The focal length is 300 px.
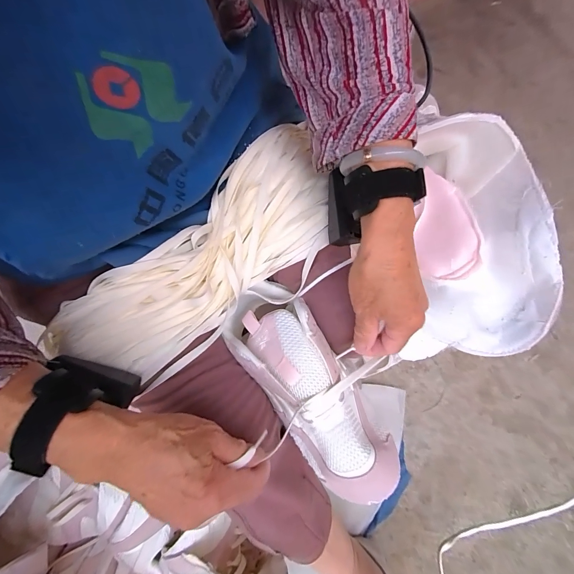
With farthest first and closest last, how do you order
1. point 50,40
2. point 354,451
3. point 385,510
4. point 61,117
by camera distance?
1. point 385,510
2. point 354,451
3. point 61,117
4. point 50,40

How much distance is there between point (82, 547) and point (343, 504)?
1.361 feet

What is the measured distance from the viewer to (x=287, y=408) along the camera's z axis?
0.319 metres

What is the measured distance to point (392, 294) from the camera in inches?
9.28

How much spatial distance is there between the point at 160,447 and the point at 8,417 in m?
0.093

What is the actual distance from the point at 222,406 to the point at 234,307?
98 mm

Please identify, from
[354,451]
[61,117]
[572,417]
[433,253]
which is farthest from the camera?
[572,417]

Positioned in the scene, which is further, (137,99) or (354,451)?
(354,451)

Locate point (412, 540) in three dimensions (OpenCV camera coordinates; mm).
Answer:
(231, 467, 557)

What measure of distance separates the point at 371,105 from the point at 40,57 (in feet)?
0.648

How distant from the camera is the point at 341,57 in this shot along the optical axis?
22.5 centimetres

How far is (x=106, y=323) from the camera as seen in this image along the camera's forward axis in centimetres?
28.0

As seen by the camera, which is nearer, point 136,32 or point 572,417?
point 136,32

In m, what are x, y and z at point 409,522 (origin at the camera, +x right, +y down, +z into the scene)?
(0.228, 0.438, 0.560)

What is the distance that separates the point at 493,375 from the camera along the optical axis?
2.149ft

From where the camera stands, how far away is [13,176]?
170 mm

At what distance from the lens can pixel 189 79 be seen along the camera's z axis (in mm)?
205

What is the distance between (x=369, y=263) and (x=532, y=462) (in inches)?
26.78

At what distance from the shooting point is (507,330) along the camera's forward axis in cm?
27.4

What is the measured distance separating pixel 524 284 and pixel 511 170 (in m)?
0.106

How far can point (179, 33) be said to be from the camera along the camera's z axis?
0.182 metres

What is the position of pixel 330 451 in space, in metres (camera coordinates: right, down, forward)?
(0.040, 0.152, 0.279)

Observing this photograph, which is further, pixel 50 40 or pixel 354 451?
pixel 354 451
